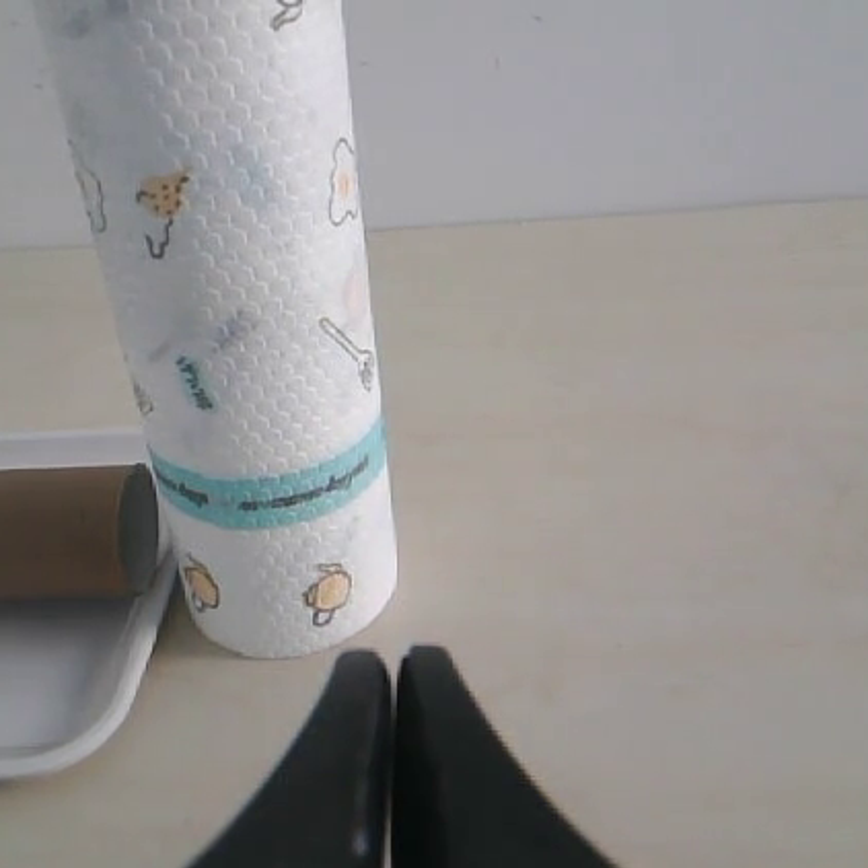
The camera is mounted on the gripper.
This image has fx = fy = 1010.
the paper towel roll at (208, 112) offset above or below gripper aim (wrist camera): 63 mm up
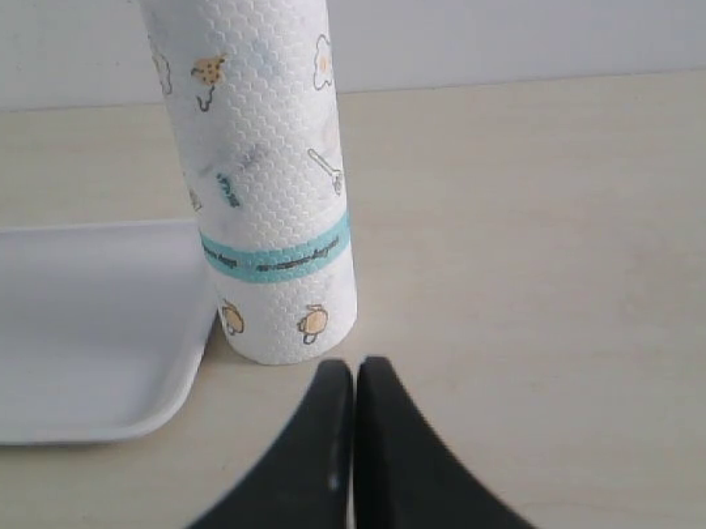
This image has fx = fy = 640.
the paper towel roll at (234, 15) offset above or below gripper aim (wrist camera): 64 mm up
